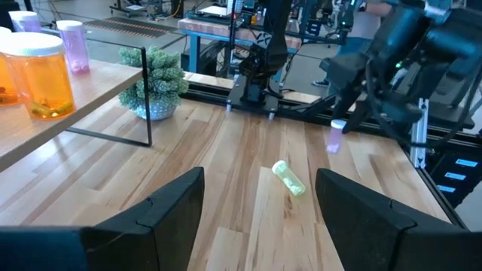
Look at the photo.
the pink bottle at <71, 27> depth along approach from the gripper tips (cm): 23
finger-to-white cap at <28, 44> gap (cm): 23
the pink bottle at <71, 27> left-right relation to gripper: left
end effector to the yellow-green medicine bottle at <282, 170> axial (cm): 28
left/right shift for the yellow-green medicine bottle at <282, 170> (cm): 6 right
the pink bottle at <71, 27> vertical offset from gripper line, end-effector frame (cm): 8 up
